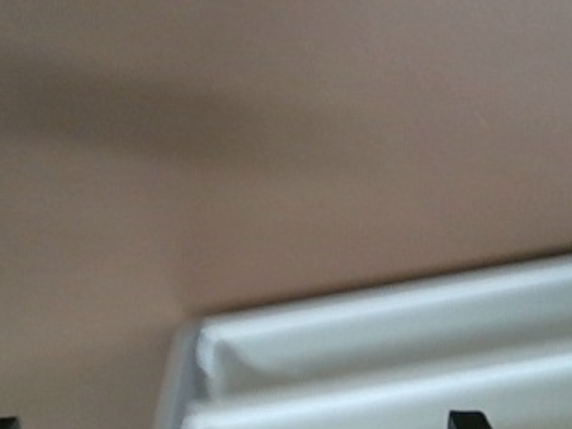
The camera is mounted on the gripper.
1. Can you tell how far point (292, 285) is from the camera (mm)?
Somewhere near 414 mm.
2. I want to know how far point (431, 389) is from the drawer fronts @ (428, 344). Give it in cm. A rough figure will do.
That's roughly 6 cm.
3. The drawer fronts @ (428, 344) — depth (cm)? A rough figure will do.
Close to 40 cm.
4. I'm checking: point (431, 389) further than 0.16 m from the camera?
Yes
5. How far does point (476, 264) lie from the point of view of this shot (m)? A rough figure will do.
0.41 m from the camera.
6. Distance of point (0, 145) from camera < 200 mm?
No
